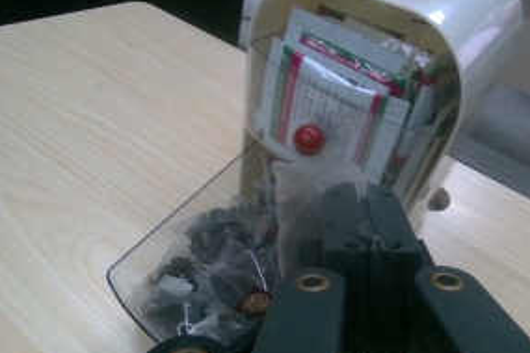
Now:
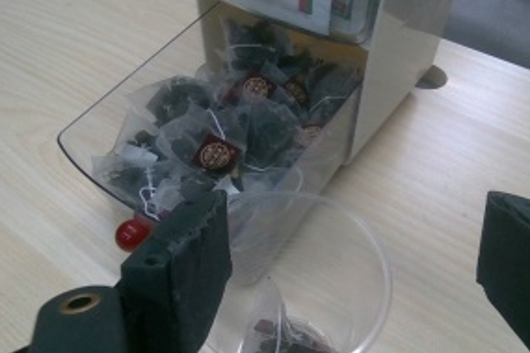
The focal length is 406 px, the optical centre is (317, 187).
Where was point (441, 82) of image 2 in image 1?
[445, 205]
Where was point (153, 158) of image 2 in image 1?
[188, 288]
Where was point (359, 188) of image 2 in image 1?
hidden
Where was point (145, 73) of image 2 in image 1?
[191, 206]
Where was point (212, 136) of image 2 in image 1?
[256, 287]
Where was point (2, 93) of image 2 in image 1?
[31, 185]
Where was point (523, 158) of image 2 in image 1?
[519, 293]
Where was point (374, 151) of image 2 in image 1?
hidden
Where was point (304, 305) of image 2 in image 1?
out of view
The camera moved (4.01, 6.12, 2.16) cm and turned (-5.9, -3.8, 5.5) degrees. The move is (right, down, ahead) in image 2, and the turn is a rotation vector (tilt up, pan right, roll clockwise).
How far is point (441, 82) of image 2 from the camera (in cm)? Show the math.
Same point in image 1: (445, 205)
Lens distortion: small
With the camera's turn undone = (445, 205) rotated by (5.9, 3.8, -5.5) degrees = (475, 149)
Parallax in y = 149 - 82 = 67 px
Pixels from centre = 149 - 187 = -38 px
Depth = (focal length × move down - pixels from centre × move ahead) / parallax = (406 × 6.12 - (-38) × 2.16) / 67 = (2484.72 - (-82.08)) / 67 = 2566.8 / 67 = 38.3 cm
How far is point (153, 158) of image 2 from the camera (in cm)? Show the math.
Same point in image 1: (188, 288)
Lens distortion: small
With the camera's turn undone = (188, 288) rotated by (5.9, 3.8, -5.5) degrees = (227, 253)
Parallax in y = 253 - 158 = 95 px
Pixels from centre = 253 - 187 = 66 px
Depth = (focal length × move down - pixels from centre × move ahead) / parallax = (406 × 6.12 - 66 × 2.16) / 95 = (2484.72 - 142.56) / 95 = 2342.16 / 95 = 24.7 cm
